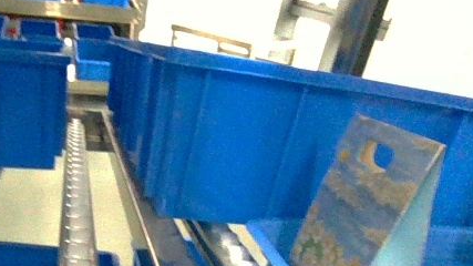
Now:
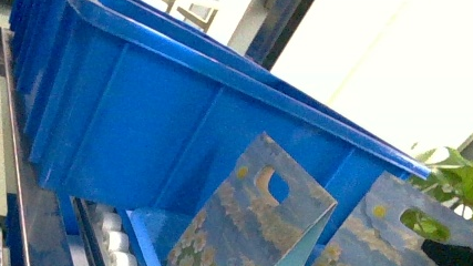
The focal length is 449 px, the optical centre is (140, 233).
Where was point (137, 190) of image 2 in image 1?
[247, 202]
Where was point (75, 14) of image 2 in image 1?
[161, 62]
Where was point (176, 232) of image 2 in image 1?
[294, 232]
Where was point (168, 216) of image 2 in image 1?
[284, 222]
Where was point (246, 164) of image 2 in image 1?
[346, 146]
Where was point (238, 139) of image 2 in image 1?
[335, 133]
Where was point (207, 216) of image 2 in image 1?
[320, 206]
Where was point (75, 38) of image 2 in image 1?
[166, 81]
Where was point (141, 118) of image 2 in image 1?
[236, 133]
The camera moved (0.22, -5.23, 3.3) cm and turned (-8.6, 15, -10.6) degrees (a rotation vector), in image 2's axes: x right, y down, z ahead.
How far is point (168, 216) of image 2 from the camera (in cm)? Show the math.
Same point in image 1: (284, 222)
Lens distortion: small
Corrected for the turn = (284, 222) rotated by (8.6, -15, 10.6) degrees = (169, 171)
Parallax in y = 171 - 216 = -45 px
Pixels from centre = 171 - 233 = -62 px
Depth = (focal length * move down - pixels from centre * move ahead) / parallax = (449 * (-5.23) - (-62) * 3.3) / (-45) = (-2348.27 - (-204.6)) / (-45) = -2143.67 / (-45) = 47.6 cm
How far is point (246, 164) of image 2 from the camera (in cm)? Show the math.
Same point in image 1: (346, 146)
Lens distortion: small
Corrected for the turn = (346, 146) rotated by (8.6, -15, 10.6) degrees = (239, 112)
Parallax in y = 112 - 164 = -52 px
Pixels from centre = 112 - 233 = -121 px
Depth = (focal length * move down - pixels from centre * move ahead) / parallax = (449 * (-5.23) - (-121) * 3.3) / (-52) = (-2348.27 - (-399.3)) / (-52) = -1948.97 / (-52) = 37.5 cm
